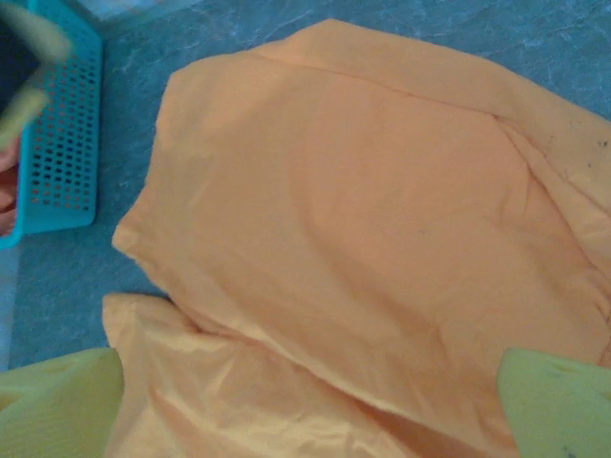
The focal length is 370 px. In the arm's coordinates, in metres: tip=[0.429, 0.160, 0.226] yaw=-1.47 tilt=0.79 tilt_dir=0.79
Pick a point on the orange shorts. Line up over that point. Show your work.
Orange shorts: pixel (363, 239)
Where the gripper would land: (458, 308)
Offset right in the image ≈ -0.069 m
Offset up in the image ≈ 0.050 m
Image right, in the arm's axes = (cos(yaw), sin(yaw)) = (cos(-1.47), sin(-1.47)) = (0.101, -0.995)
Image up, in the arm's axes = (-sin(yaw), cos(yaw)) = (0.995, 0.101)
Move = offset right × image right + offset up × image up = -0.069 × (0.101, -0.995) + 0.050 × (0.995, 0.101) = (0.043, 0.074) m
New position = tip + move = (0.429, 0.160) + (0.043, 0.074) = (0.472, 0.234) m
Length of the move = √(0.043² + 0.074²) = 0.086 m
Lined up before moving (within 0.02 m)? 0.086 ≥ 0.02, so no
